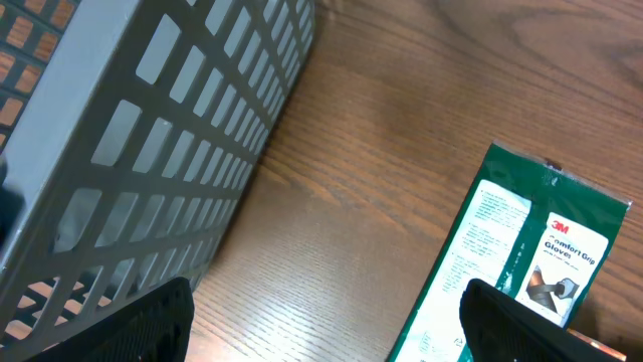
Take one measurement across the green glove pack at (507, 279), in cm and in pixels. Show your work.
Real size ≈ 13.2 cm
Edges: (443, 248), (575, 312)
Size in pixels = √((575 - 443)² + (312 - 248)²) = 147 px
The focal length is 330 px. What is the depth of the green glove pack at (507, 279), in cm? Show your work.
Distance from the camera = focal length × real size / size in pixels = 330 × 13.2 / 147 = 29.6 cm
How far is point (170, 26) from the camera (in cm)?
12.4
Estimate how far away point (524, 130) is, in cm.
33.3
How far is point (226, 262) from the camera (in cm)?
35.0
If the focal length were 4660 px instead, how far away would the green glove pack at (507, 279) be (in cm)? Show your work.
Distance from the camera = focal length × real size / size in pixels = 4660 × 13.2 / 147 = 418.4 cm
